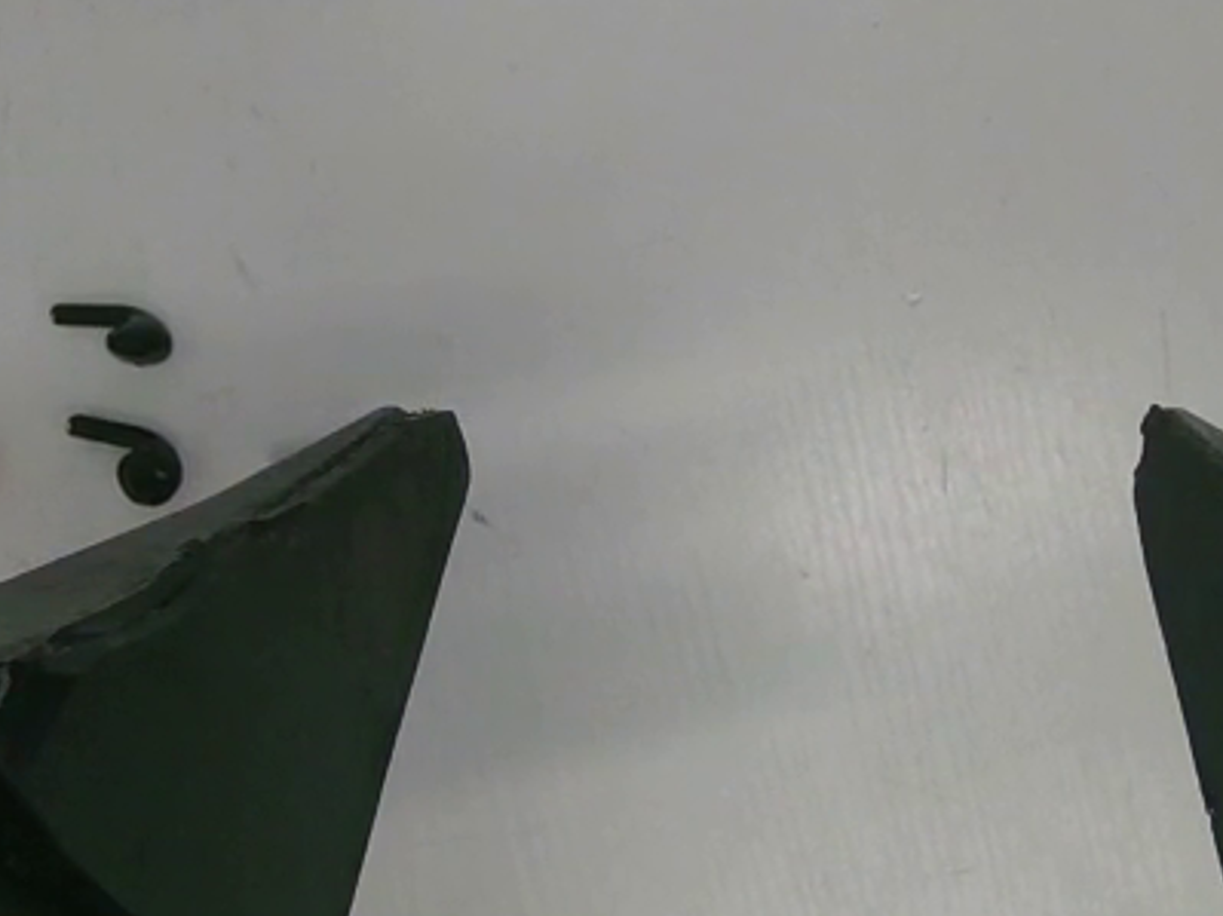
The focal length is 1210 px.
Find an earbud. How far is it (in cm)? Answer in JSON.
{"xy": [148, 473], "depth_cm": 30.5}
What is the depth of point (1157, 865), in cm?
33.4
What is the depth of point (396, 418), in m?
0.14
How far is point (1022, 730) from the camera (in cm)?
33.4
